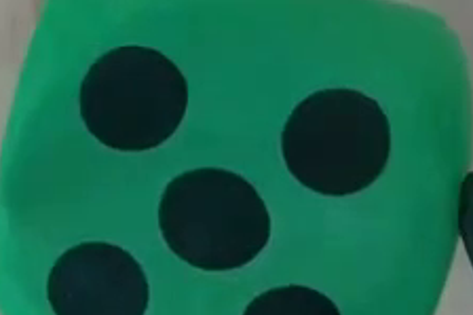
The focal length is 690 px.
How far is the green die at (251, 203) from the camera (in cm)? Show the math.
Physical span ≈ 7.5 cm
Endpoints: (3, 151), (453, 246)
Apparent span = √((453 − 3)² + (246 − 151)²) = 460 px
Distance = focal length × physical span / apparent span = 690 × 7.5 / 460 = 11.2 cm
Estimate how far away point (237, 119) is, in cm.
10.9
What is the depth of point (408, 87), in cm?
10.8
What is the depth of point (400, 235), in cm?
10.8
